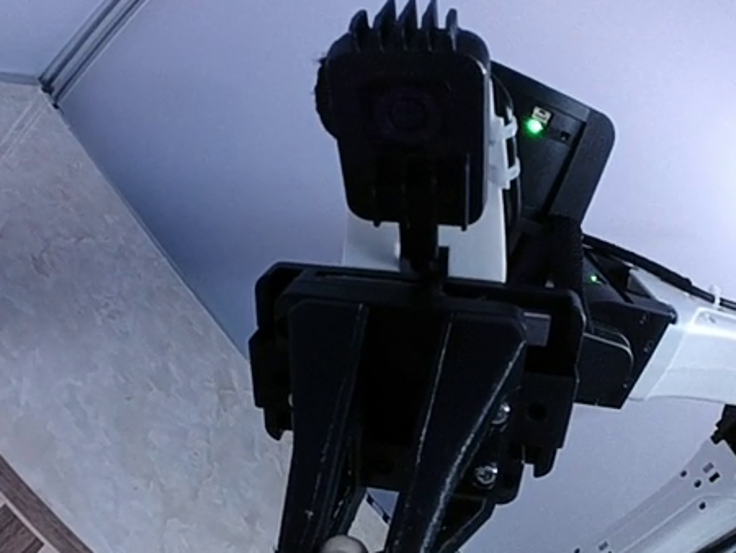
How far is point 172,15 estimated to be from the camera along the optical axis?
2.010ft

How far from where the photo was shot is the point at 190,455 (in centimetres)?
42.4

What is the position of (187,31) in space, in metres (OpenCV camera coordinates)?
(-0.207, -0.288, 0.613)

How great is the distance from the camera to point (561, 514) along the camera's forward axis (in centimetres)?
65.4

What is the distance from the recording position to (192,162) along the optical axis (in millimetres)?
642

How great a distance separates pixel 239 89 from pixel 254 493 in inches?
16.85

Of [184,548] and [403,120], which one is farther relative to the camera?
[184,548]

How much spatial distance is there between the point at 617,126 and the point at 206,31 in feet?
1.53

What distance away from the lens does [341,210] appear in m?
0.62

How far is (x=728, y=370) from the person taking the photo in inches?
11.05

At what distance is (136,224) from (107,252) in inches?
3.30

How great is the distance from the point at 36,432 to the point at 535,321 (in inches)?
12.20

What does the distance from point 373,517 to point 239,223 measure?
0.36 m

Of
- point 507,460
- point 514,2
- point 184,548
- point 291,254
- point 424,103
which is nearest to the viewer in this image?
point 424,103

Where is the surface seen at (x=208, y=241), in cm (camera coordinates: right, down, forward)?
(-18.5, -4.2, 65.6)

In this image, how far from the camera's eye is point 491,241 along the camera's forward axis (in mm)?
167

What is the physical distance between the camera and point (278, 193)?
2.076 feet

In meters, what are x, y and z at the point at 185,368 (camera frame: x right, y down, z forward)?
(-0.162, 0.082, 0.492)

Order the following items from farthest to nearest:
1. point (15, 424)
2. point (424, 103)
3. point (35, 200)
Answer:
point (35, 200) > point (15, 424) > point (424, 103)

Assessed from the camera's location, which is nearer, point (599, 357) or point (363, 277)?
point (363, 277)

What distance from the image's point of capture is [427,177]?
130mm

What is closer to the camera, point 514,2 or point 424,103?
point 424,103

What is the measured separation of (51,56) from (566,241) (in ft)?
2.15
